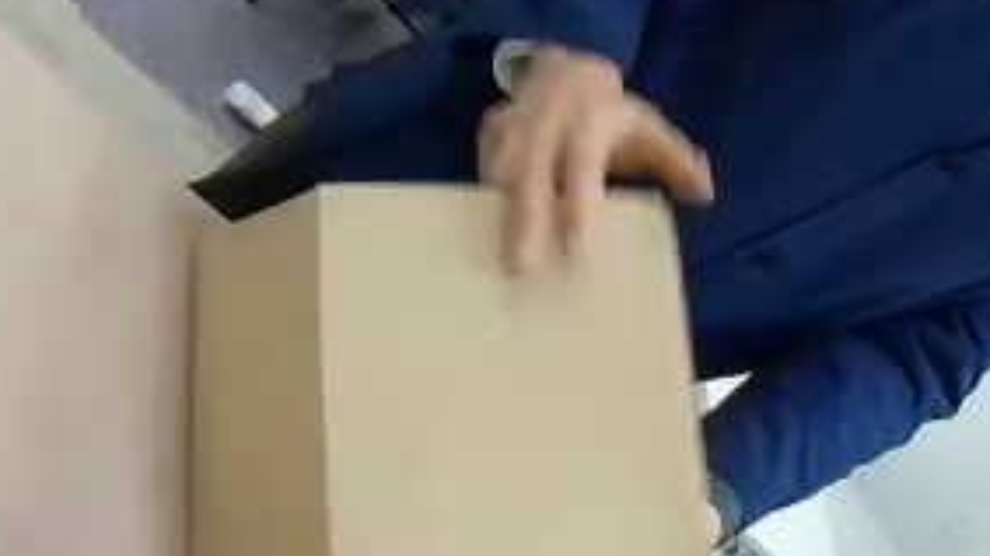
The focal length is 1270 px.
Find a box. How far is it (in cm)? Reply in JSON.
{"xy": [442, 449], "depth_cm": 62.6}
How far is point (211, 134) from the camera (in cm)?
191.8
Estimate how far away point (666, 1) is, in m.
0.781
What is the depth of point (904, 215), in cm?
80.9
